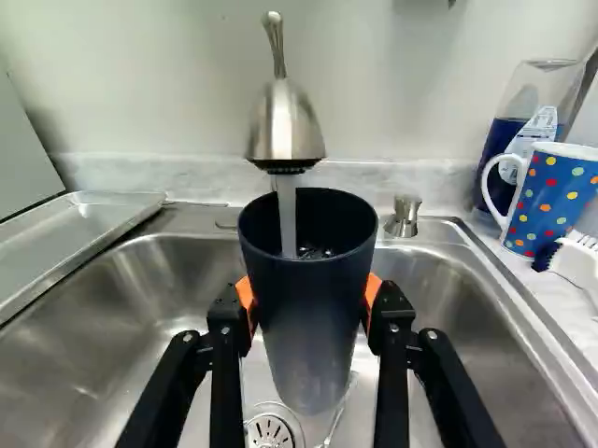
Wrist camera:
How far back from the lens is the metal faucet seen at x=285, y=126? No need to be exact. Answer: 13 cm
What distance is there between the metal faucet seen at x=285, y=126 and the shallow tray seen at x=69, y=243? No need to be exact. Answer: 46 cm
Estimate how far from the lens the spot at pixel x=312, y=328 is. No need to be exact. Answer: 10 cm
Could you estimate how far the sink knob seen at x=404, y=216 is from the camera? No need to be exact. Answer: 35 cm
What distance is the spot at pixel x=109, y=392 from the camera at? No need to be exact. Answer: 30 cm
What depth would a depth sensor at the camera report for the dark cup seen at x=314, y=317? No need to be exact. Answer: 10 cm
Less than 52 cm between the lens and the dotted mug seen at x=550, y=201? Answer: yep
